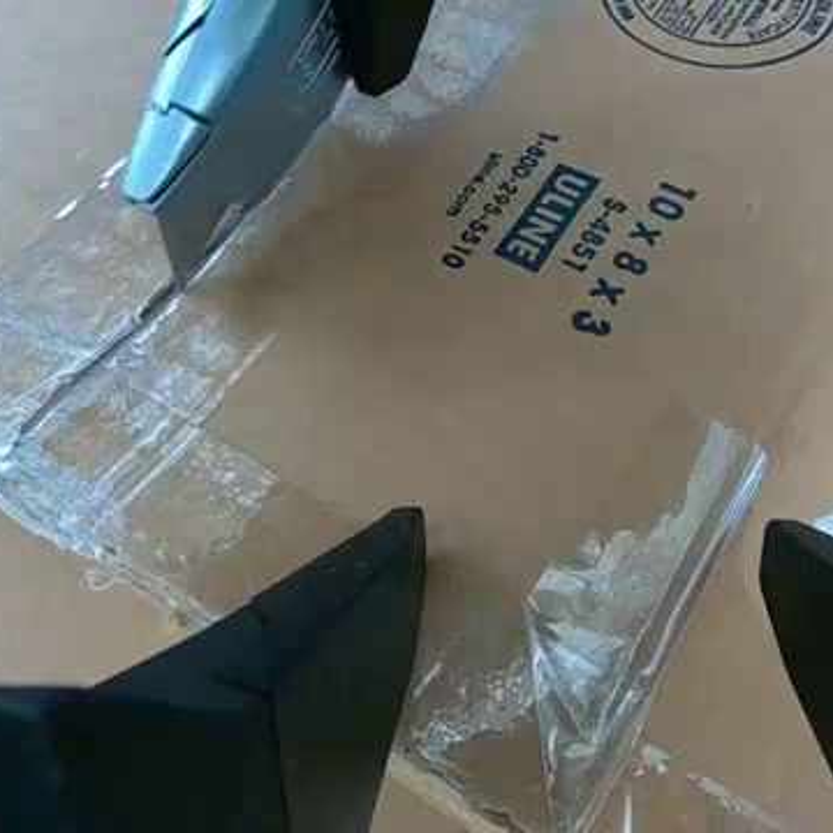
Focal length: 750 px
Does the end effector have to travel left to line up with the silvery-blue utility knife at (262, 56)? yes
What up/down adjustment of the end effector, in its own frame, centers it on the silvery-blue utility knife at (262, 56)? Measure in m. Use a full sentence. The up/down move of the end effector in its own frame that lines it up with the silvery-blue utility knife at (262, 56) is 0.07 m up.
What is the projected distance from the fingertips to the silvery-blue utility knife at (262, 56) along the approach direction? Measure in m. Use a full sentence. In the gripper's forward direction, the gap from the tips to the silvery-blue utility knife at (262, 56) measures 0.03 m.
